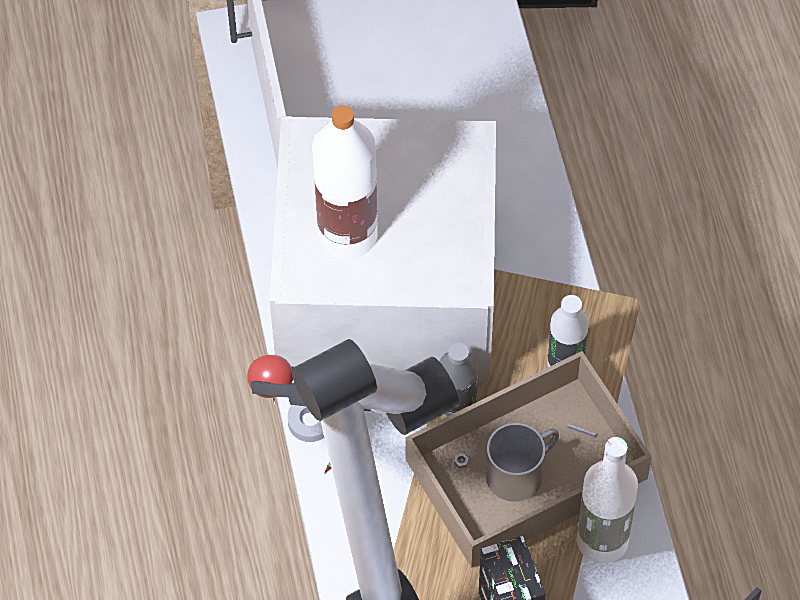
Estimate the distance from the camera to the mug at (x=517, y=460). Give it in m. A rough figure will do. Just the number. 3.9
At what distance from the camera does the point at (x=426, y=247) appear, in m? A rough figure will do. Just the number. 3.9
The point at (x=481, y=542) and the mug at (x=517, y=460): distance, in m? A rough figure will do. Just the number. 0.2
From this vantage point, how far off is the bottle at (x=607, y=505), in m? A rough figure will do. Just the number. 3.7
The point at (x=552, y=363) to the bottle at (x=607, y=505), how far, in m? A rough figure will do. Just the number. 0.4
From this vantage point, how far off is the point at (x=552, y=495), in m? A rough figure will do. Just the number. 3.9
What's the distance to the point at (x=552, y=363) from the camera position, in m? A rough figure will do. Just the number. 4.0
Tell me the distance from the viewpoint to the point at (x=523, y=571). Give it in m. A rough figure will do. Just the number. 3.7
